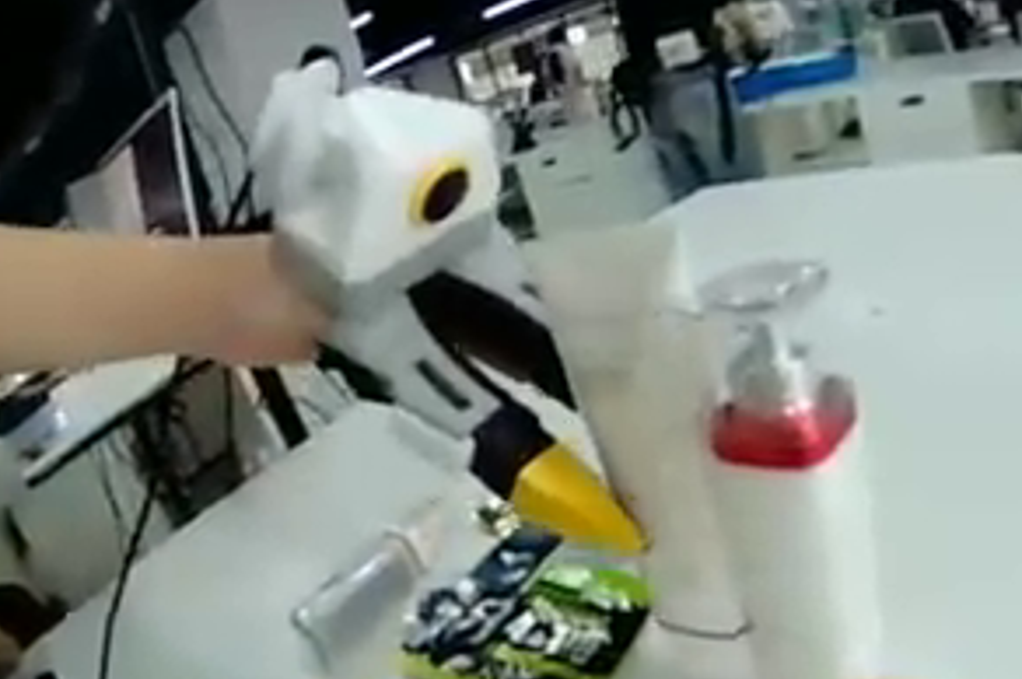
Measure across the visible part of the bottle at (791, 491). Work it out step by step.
Real size: about 4.6 cm
Edge pixels: (716, 501), (865, 483)
Apparent size = sqrt((865 - 716)^2 + (501 - 483)^2) = 150 px
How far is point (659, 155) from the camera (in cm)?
255.4
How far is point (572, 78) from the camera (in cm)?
474.1
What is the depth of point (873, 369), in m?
0.49
